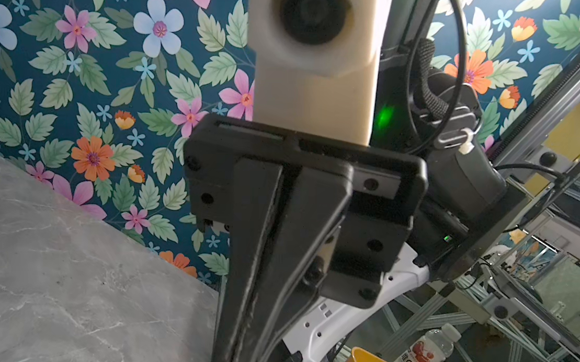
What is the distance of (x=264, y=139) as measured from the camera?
0.503ft

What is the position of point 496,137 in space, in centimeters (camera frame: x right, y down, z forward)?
(37.7, -7.0, 74.7)

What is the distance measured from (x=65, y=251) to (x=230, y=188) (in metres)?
0.489

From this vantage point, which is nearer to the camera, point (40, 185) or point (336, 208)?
point (336, 208)

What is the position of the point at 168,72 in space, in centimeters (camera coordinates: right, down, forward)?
(-22.7, -18.6, 63.9)

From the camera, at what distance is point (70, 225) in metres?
0.559

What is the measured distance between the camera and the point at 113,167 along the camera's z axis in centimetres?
67.2

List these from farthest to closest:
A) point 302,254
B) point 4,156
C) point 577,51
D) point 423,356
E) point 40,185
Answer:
point 423,356
point 577,51
point 4,156
point 40,185
point 302,254

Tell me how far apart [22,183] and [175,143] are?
0.931ft

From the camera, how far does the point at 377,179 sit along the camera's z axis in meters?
0.156

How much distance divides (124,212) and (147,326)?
0.283 m

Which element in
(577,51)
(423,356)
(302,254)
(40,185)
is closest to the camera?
(302,254)

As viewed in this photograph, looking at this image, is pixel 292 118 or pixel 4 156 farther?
pixel 4 156

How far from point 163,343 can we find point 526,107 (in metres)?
0.747

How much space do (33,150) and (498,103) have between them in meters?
0.891

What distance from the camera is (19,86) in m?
0.605

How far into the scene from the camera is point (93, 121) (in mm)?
642

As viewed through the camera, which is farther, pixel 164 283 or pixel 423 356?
pixel 423 356

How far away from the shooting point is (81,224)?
0.578 meters

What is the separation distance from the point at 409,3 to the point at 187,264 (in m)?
0.673

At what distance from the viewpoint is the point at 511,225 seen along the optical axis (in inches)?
17.13

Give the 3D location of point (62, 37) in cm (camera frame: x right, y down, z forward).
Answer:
(-40.9, -24.1, 59.6)

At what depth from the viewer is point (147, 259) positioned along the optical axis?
0.628 meters
